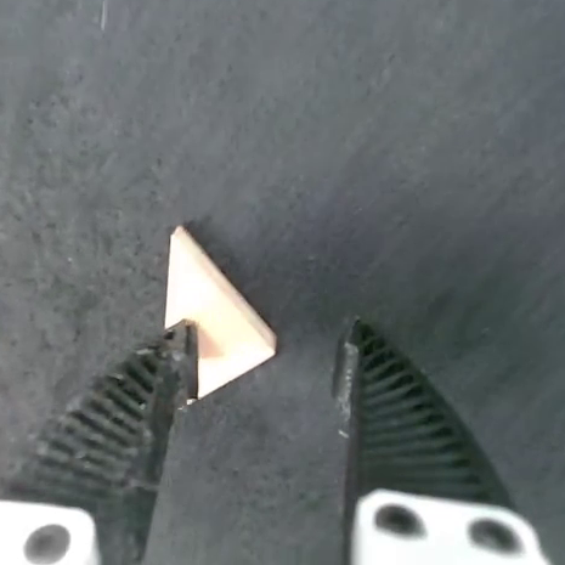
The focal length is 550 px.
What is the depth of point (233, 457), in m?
0.143
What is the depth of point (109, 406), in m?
0.099
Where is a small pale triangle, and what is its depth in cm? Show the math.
Location: (213, 314)
Edges: (169, 248), (241, 373)
Size in the image = √((241 - 169)² + (373 - 248)²) = 144 px
Physical size ≈ 3.3 cm
Distance = focal length · physical size / size in the image = 550 · 3.3 / 144 = 12.6 cm
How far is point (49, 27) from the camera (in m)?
0.102
